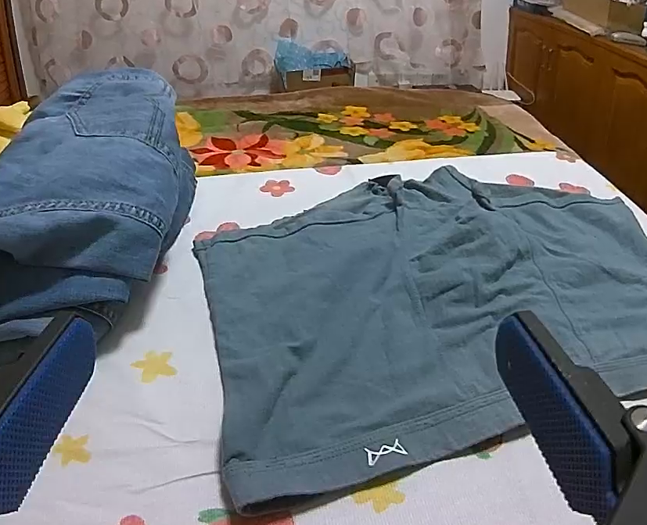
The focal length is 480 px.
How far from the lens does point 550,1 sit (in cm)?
177.4

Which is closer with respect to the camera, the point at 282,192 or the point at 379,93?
the point at 282,192

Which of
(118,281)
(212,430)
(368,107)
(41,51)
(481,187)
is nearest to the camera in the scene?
(212,430)

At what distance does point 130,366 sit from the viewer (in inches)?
12.66

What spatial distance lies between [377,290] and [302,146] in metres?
0.901

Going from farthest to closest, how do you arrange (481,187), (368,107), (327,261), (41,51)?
(41,51)
(368,107)
(481,187)
(327,261)

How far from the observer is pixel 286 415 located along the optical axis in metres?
0.290

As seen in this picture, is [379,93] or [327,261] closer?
[327,261]

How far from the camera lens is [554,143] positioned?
129.6 cm

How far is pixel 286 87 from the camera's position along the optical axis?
6.254 feet

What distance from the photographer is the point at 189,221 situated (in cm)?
46.8

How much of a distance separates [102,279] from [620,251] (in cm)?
45.6

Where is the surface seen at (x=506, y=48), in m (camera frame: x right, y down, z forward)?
(0.945, -1.046, 2.151)

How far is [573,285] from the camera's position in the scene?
0.377 meters

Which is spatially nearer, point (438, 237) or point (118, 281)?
point (118, 281)

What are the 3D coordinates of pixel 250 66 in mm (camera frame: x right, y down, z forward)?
(-336, -908, 2104)

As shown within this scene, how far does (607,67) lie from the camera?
4.902ft

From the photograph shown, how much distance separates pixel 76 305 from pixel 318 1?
6.708ft

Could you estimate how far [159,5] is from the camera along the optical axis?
1886mm

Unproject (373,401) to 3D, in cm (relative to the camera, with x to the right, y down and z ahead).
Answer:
(3.2, 8.9, 29.9)

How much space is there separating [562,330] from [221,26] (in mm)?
2093

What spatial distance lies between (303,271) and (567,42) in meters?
1.891

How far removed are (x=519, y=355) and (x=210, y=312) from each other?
0.290m
